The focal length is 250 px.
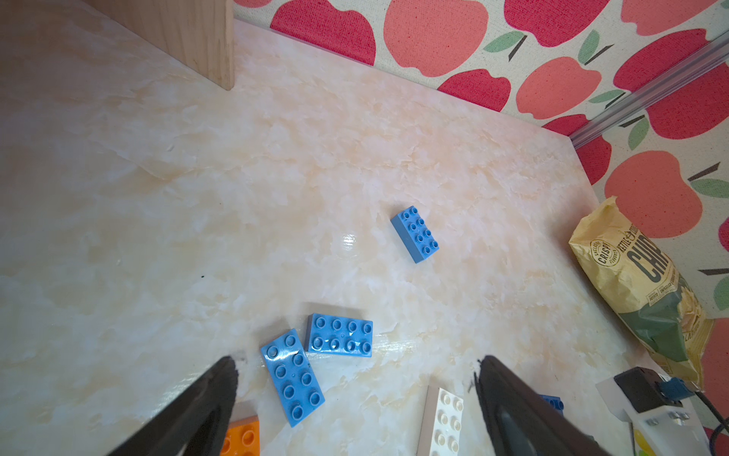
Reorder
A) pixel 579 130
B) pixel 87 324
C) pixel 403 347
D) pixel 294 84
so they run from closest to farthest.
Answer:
pixel 87 324 → pixel 403 347 → pixel 294 84 → pixel 579 130

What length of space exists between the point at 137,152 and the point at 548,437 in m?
0.348

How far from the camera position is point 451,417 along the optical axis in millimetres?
258

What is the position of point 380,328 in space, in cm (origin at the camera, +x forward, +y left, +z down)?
(28.3, -2.2, 10.9)

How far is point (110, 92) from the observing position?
0.866ft

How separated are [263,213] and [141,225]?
10.5 cm

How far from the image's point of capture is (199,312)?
0.224 meters

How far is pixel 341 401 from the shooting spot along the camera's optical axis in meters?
0.242

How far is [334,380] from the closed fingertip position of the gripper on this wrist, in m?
0.179

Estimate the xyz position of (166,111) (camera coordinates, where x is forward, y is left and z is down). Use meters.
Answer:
(0.279, 0.213, -0.115)

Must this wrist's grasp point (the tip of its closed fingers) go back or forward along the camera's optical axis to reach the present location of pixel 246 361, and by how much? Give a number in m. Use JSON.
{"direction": "forward", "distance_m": 0.130}

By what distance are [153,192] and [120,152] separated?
0.050 meters

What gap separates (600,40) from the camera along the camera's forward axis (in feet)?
1.592

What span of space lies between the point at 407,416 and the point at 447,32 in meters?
0.546

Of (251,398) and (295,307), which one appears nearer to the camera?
(251,398)

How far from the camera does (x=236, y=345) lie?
22.7 cm

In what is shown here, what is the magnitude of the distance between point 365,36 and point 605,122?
639 millimetres

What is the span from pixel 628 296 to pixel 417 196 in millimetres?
376

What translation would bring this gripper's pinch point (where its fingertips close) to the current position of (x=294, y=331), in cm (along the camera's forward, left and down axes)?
(13.5, 5.9, 4.1)

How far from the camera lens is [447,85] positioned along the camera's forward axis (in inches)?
21.32

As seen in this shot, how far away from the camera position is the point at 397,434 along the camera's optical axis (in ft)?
0.820

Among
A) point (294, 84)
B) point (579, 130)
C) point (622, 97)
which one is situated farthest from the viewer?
point (579, 130)

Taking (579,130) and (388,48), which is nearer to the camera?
(388,48)

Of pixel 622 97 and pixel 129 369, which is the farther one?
pixel 622 97

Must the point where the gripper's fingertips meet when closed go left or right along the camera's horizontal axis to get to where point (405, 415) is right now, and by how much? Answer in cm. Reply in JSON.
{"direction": "right", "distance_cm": 4.6}

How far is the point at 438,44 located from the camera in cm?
46.9

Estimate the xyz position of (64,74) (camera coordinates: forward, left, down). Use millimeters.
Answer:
(253, 295, -139)
